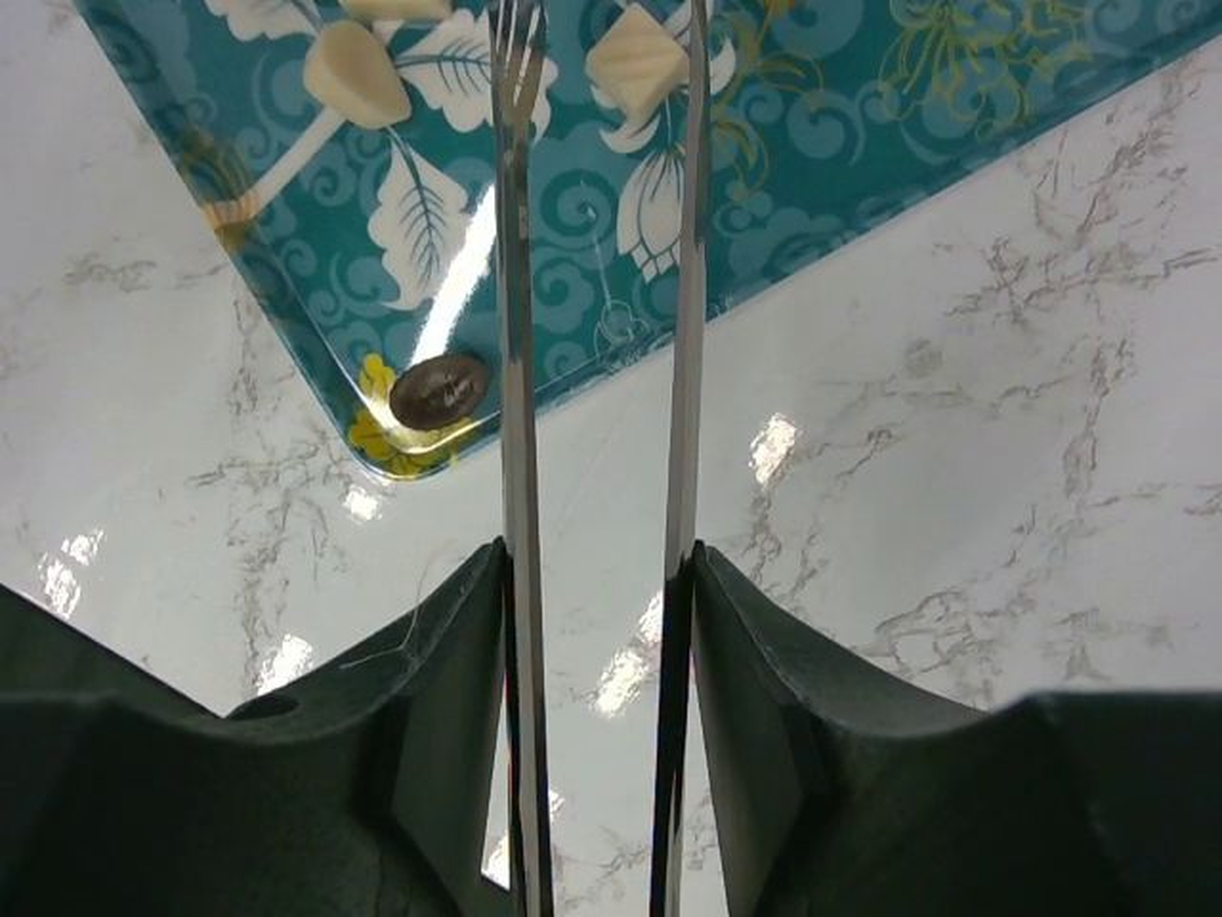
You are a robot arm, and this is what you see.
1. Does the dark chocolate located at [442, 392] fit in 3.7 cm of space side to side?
Yes.
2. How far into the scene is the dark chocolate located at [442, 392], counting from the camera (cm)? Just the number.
25.9
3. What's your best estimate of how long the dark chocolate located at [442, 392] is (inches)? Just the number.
1.5
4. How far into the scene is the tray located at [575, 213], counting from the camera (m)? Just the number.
0.258
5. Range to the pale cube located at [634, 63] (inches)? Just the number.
9.2
